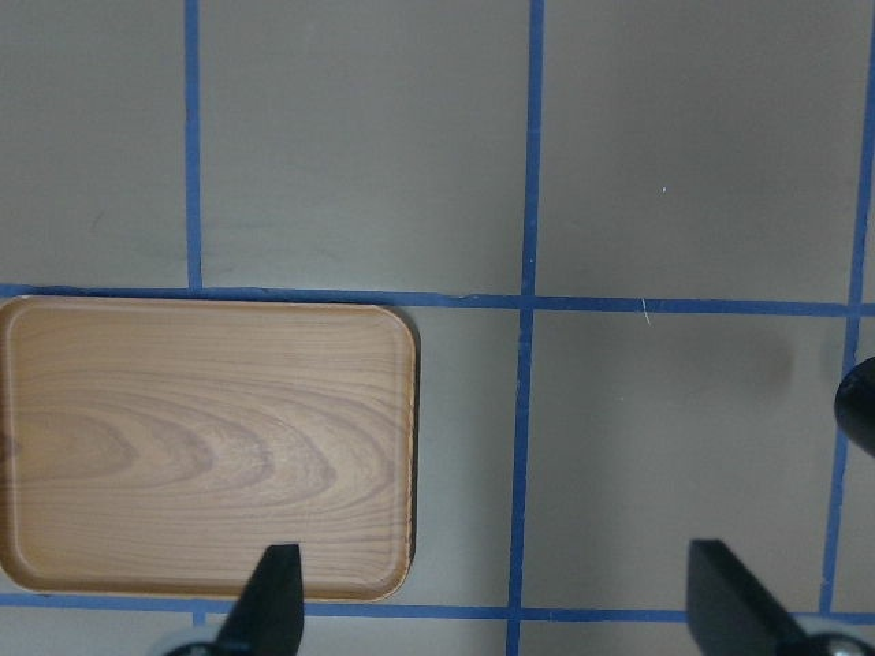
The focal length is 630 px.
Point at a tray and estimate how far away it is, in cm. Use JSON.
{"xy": [183, 436], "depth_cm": 46.9}
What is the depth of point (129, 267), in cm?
45.9
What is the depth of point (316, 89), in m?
0.45
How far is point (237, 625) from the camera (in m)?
0.11
